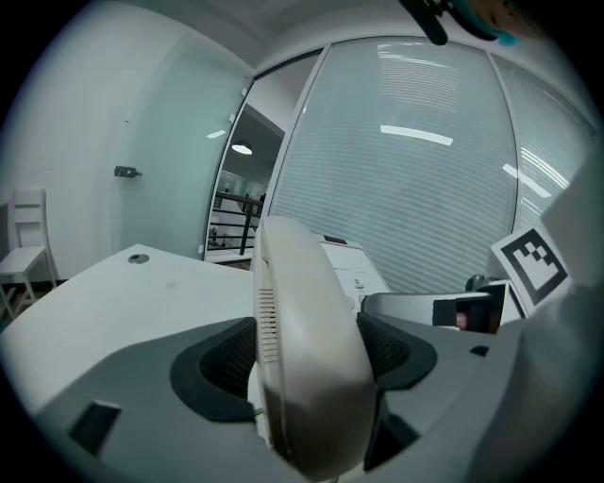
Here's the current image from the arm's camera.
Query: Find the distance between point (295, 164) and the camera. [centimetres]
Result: Roughly 66.4 cm
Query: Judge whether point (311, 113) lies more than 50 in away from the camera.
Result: No
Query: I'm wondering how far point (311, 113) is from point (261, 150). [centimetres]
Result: Roughly 273.2 cm
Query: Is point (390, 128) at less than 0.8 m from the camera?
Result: Yes
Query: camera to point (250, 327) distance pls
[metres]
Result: Roughly 0.073 m
